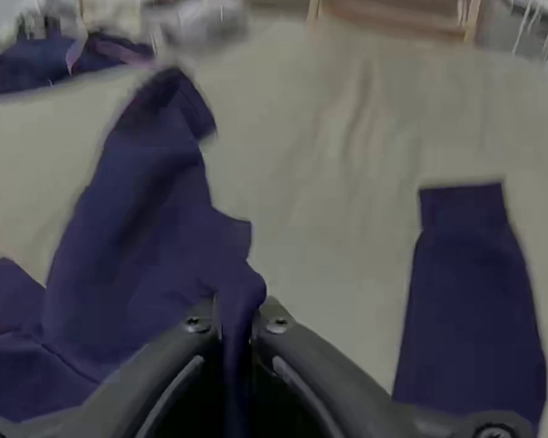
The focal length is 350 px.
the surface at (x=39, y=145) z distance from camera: 17 in
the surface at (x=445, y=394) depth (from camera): 9 in
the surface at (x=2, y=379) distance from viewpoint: 8 in
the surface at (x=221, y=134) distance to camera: 17 in
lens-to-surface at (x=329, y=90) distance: 20 in
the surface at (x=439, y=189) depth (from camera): 14 in
